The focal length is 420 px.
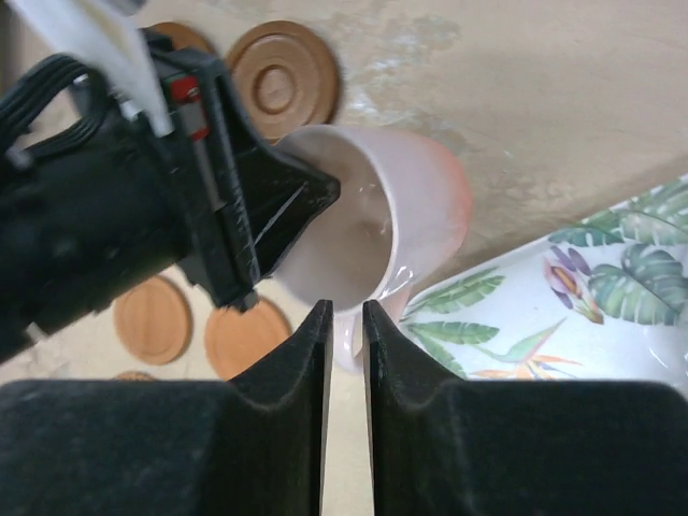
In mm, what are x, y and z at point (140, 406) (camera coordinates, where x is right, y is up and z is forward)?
(-17, -12, 34)

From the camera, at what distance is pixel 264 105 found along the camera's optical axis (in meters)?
0.358

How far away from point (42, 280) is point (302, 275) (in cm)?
11.7

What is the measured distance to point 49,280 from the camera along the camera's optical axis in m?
0.125

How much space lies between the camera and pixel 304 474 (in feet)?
0.219

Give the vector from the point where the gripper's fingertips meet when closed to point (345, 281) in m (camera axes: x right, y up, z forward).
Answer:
(-0.002, 0.006, 0.079)

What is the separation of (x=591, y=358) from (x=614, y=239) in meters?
0.086

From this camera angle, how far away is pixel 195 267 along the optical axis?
0.165 metres

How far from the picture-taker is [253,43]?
35.4 centimetres

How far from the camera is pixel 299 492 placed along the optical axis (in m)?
0.070

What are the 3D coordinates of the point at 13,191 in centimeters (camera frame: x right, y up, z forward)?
(-9.8, 2.1, 12.1)

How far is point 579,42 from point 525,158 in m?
0.085

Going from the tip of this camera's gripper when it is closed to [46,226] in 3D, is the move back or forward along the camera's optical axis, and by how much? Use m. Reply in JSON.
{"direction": "back", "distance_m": 0.027}

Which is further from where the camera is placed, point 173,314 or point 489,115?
point 173,314

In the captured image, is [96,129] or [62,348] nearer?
[96,129]

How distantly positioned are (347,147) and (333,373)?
22.2 centimetres

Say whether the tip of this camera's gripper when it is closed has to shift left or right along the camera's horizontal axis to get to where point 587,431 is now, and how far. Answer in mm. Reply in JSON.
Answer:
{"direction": "right", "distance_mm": 19}

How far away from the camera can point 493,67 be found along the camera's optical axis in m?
0.308

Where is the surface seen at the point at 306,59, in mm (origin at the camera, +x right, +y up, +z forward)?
(-36, 165, 340)

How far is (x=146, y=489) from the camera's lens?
0.098ft

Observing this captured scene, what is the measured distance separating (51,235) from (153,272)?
0.123 ft

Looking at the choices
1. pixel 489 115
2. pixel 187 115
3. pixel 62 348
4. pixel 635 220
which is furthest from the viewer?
pixel 62 348

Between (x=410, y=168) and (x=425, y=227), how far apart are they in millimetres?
27

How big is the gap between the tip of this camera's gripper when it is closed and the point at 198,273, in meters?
0.062

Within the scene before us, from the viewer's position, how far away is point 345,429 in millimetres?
369

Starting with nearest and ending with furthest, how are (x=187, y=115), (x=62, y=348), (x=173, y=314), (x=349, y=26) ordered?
(x=187, y=115) → (x=349, y=26) → (x=173, y=314) → (x=62, y=348)
